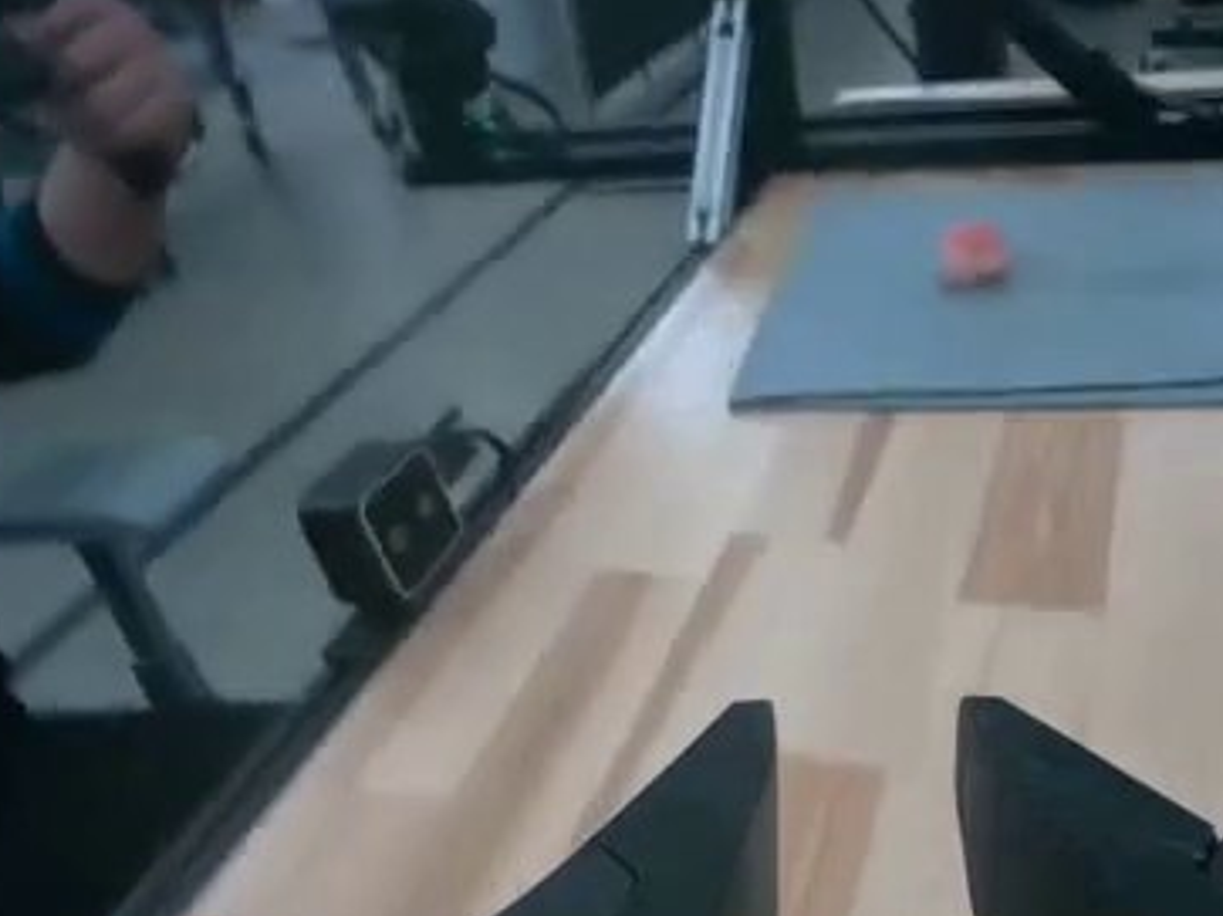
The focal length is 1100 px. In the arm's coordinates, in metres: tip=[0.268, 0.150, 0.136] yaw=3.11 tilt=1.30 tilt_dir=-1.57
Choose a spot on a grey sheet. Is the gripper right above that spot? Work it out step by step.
Grey sheet: pixel (1035, 292)
Spot straight below the gripper: below the image
Offset right in the image ≈ 0.101 m
Offset up in the image ≈ 0.410 m
Image right, in the arm's axes = (cos(yaw), sin(yaw)) = (cos(3.11), sin(3.11)) = (-1.000, 0.032)
Image up, in the arm's axes = (-sin(yaw), cos(yaw)) = (-0.032, -1.000)
Move = offset right × image right + offset up × image up = 0.101 × (-1.000, 0.032) + 0.410 × (-0.032, -1.000) = (-0.114, -0.407) m
Target = tip + move = (0.268, 0.150) + (-0.114, -0.407) = (0.154, -0.257) m
Length of the move = √((-0.114)² + (-0.407)²) = 0.423 m
Lined up (within 0.02 m)? 0.423 ≥ 0.02, so no
